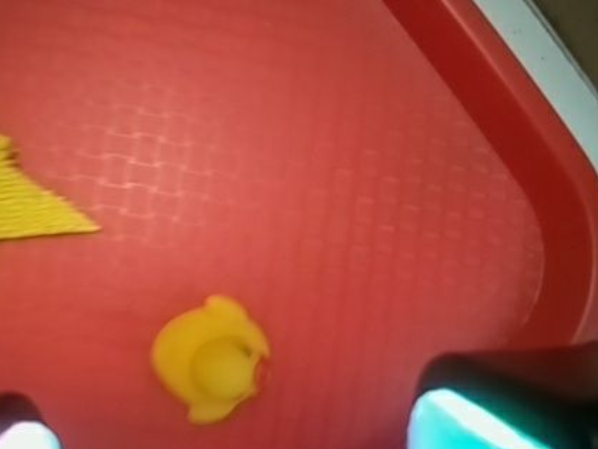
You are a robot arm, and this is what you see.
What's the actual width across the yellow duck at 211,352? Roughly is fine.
3 cm
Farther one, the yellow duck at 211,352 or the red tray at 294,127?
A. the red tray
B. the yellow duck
A.
